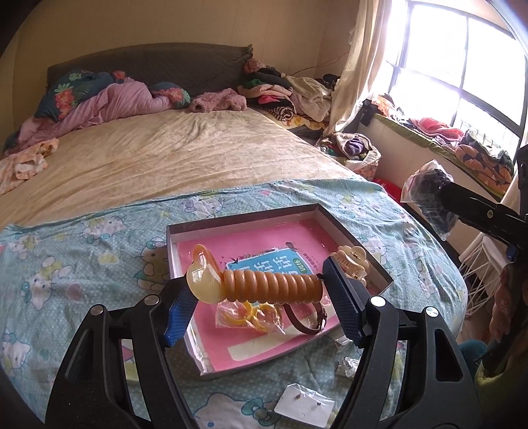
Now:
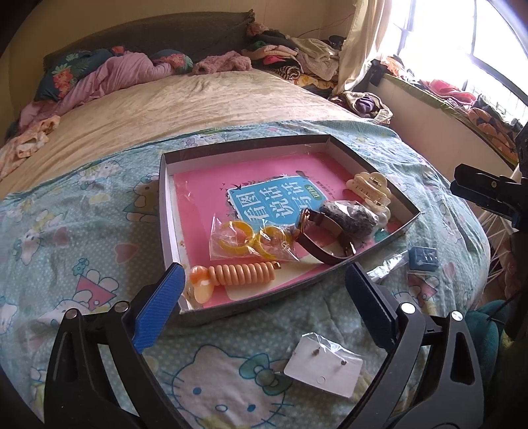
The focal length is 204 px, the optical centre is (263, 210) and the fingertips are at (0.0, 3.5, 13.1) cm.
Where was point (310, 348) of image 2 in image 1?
[294, 394]
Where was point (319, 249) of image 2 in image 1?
[302, 325]
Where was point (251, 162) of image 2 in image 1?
[246, 233]
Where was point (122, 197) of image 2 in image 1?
[130, 262]
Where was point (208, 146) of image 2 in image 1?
[208, 220]
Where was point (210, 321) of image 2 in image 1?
[219, 376]
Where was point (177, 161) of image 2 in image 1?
[180, 232]
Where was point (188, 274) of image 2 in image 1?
[199, 339]
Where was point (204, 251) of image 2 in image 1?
[211, 319]
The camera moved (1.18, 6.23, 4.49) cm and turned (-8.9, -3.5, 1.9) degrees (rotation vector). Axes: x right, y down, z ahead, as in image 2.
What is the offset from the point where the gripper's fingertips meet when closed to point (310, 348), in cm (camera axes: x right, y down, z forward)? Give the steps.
In image 1: (294, 394)
Lens distortion: too large to triangulate
Depth by eye ≈ 13.9 cm
Right of the camera ≈ 4.0 cm
Down from the camera ≈ 11.6 cm
From the fingertips = (right, down, depth) - fingertips = (4.0, 11.6, 13.9) - (0.0, 3.5, 13.1) = (4.0, 8.1, 0.8) cm
Between the fingers? no
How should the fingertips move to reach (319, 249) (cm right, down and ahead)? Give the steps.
In image 1: (302, 325)
Lens distortion: too large to triangulate
Depth by eye ≈ 18.8 cm
Right of the camera ≈ 5.4 cm
Down from the camera ≈ 3.8 cm
From the fingertips = (right, down, depth) - fingertips = (5.4, 3.8, 18.8) - (0.0, 3.5, 13.1) = (5.4, 0.3, 5.7) cm
Between the fingers? no
